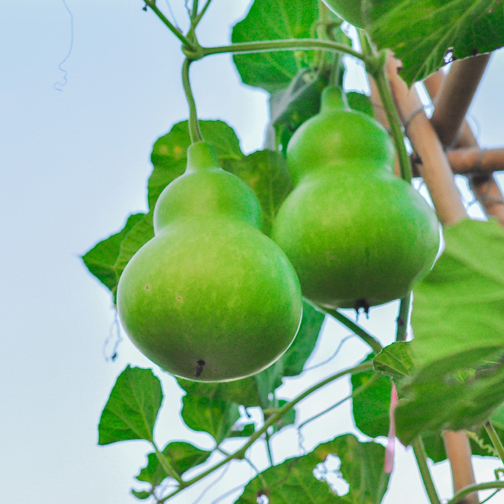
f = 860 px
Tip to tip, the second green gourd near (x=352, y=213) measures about 154 millimeters.
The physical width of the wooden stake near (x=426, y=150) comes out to 22 millimeters.
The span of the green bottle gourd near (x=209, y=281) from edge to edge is 153 millimeters.
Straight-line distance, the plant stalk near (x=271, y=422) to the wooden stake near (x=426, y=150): 283 millimeters.
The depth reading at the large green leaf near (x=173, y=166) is 776 millimeters.
